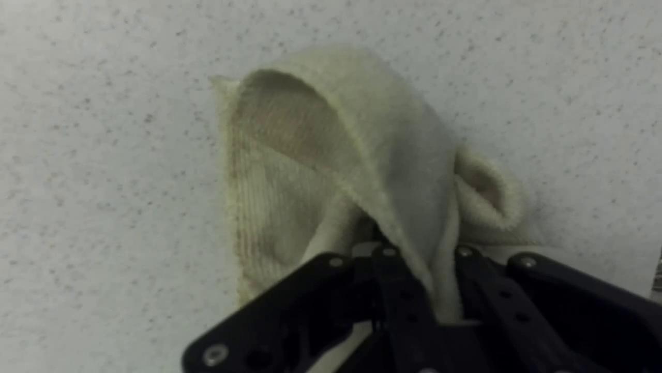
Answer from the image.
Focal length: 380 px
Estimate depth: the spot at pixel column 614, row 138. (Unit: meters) 0.180m
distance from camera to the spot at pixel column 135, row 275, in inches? 6.6in
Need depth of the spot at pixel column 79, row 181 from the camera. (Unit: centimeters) 15.9cm
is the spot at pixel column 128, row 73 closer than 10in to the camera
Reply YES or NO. YES
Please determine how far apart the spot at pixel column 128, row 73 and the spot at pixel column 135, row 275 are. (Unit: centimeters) 8.7cm
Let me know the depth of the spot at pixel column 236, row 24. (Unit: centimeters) 15.4cm
